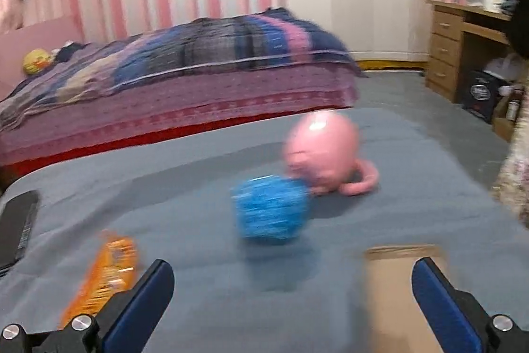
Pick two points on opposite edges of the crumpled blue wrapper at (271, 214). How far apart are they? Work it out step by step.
Actual size ≈ 6.0 cm
Opposite edges: (271, 175), (271, 241)
Size in pixels = 241 − 175 = 66 px
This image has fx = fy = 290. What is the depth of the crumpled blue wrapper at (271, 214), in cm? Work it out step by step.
Depth = focal length × actual size / size in pixels = 290 × 6.0 / 66 = 26.4 cm
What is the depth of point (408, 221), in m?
0.272
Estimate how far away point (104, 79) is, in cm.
100.3
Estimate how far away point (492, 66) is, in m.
1.563
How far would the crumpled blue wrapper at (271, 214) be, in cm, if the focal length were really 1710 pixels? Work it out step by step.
Depth = focal length × actual size / size in pixels = 1710 × 6.0 / 66 = 155.5 cm
